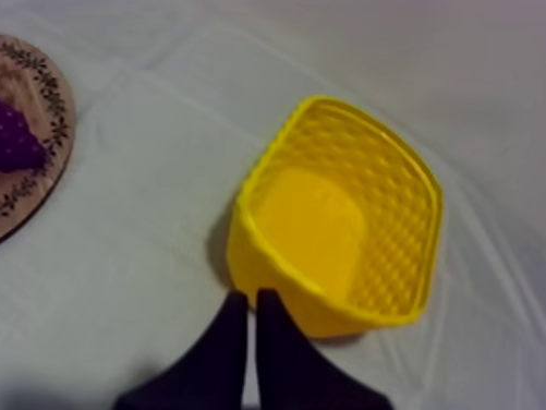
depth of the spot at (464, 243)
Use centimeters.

55.4 cm.

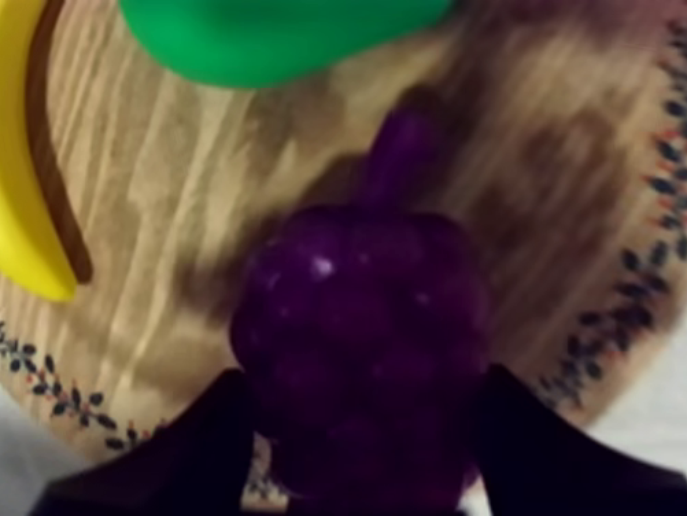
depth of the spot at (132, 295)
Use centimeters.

17.2 cm.

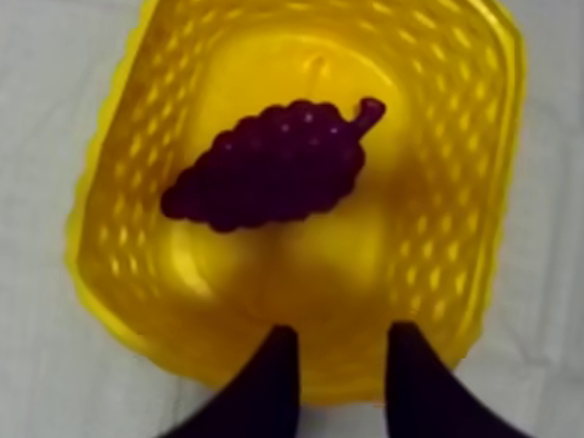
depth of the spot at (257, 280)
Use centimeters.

32.8 cm.

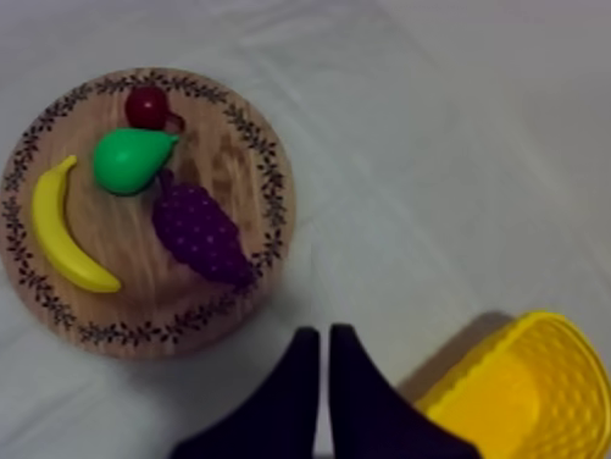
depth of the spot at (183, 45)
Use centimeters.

50.8 cm.

